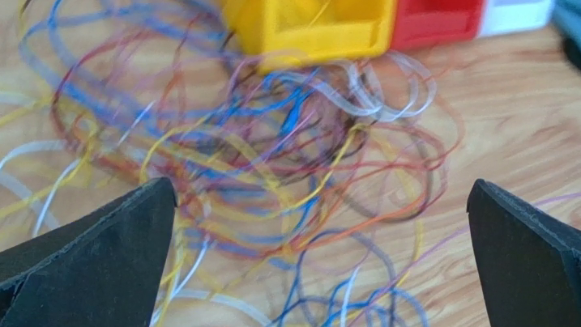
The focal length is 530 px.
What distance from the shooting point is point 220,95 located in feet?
1.241

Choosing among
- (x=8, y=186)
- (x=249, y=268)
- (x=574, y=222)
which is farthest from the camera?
(x=574, y=222)

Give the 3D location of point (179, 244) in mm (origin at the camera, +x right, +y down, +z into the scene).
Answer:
(-67, 49, 327)

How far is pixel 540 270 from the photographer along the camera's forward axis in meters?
0.100

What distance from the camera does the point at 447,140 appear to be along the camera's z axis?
46.1 centimetres

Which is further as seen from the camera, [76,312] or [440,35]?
[440,35]

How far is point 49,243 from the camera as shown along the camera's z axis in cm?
10.0

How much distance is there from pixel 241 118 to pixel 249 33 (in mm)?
60

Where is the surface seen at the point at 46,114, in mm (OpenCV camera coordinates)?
(-147, -30, 325)

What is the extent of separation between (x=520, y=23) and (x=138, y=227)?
508 millimetres

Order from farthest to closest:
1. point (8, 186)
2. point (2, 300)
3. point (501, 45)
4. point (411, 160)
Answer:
point (501, 45)
point (411, 160)
point (8, 186)
point (2, 300)

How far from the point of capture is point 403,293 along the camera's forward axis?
14.88 inches

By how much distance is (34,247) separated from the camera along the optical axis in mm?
99

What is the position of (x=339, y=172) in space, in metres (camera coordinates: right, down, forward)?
(0.037, 0.007, 0.396)

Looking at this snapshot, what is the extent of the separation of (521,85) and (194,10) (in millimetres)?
350

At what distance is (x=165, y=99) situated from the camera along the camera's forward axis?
360 mm

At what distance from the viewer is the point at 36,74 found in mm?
331

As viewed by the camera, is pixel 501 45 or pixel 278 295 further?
pixel 501 45

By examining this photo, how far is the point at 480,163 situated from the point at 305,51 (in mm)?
203

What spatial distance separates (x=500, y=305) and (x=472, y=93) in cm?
41.2

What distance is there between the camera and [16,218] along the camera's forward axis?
0.296 metres

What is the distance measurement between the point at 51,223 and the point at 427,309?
256mm

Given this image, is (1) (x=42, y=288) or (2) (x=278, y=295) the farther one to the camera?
(2) (x=278, y=295)
